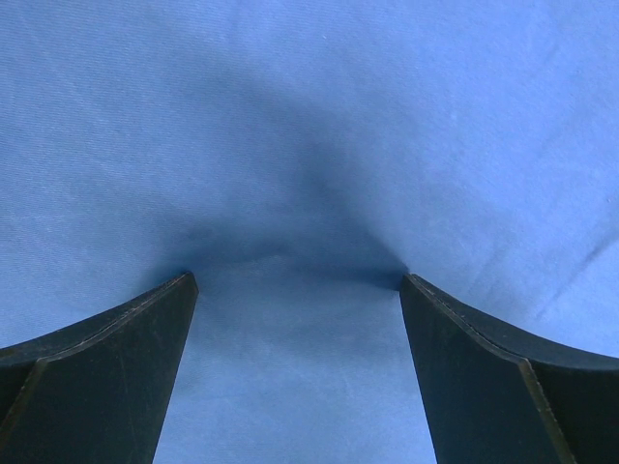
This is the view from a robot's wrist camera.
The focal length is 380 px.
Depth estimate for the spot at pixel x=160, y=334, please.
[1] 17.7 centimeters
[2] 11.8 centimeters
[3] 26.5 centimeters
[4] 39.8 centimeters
[2] 11.8 centimeters
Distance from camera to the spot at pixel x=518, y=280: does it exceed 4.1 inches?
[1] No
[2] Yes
[2] Yes
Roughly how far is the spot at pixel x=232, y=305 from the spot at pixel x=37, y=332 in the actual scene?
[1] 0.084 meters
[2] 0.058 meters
[1] 0.084 meters
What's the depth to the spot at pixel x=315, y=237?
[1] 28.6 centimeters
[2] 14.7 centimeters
[2] 14.7 centimeters
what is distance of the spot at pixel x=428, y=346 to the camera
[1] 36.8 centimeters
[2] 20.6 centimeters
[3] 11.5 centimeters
[3] 11.5 centimeters
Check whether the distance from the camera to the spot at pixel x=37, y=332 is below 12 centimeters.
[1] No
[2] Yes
[1] No
